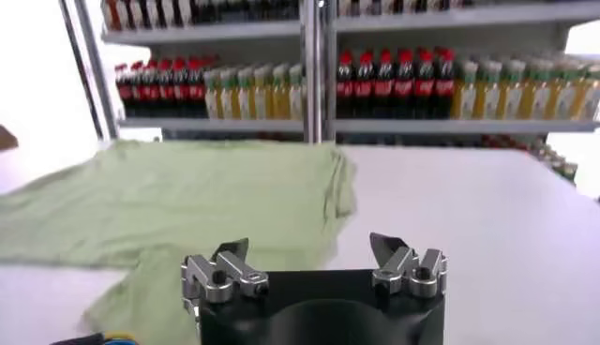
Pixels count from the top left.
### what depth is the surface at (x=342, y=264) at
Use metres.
0.34

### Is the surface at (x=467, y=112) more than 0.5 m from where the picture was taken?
yes

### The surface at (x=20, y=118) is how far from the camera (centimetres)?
244

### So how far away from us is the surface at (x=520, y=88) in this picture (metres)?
1.04

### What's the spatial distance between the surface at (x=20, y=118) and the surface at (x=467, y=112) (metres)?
3.13

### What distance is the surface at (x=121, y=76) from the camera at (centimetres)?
134

